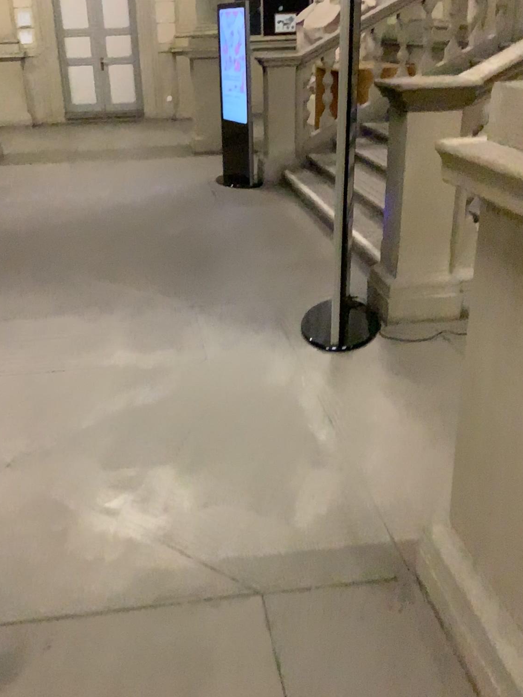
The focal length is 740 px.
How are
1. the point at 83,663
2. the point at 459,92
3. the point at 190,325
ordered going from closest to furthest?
the point at 83,663 → the point at 459,92 → the point at 190,325

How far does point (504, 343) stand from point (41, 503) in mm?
1782

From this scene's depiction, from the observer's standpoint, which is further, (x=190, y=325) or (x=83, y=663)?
(x=190, y=325)

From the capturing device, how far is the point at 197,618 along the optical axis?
2.15 metres

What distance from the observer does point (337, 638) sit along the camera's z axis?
6.80 ft

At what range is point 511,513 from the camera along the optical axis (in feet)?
5.82

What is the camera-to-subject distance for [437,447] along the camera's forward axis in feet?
9.81

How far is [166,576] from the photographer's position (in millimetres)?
2318

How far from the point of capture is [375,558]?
237 centimetres

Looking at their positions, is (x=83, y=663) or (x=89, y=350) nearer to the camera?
(x=83, y=663)

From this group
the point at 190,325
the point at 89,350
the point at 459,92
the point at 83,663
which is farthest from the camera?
the point at 190,325

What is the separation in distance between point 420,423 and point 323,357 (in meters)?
0.79

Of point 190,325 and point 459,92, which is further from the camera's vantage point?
point 190,325

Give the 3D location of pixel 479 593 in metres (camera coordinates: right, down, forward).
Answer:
(0.56, 0.63, 1.92)

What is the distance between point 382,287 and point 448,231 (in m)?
0.48

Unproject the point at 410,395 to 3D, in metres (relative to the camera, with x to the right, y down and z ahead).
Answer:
(0.68, 0.22, 3.43)

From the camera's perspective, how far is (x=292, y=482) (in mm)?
2798

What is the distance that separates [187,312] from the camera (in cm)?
448

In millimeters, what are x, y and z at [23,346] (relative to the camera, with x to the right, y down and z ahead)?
(-1314, -10, 4044)

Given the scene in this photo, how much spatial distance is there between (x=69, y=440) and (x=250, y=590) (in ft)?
3.97

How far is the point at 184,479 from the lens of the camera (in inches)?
112

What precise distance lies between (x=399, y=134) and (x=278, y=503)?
2.23 m

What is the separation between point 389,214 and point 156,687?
2889 millimetres
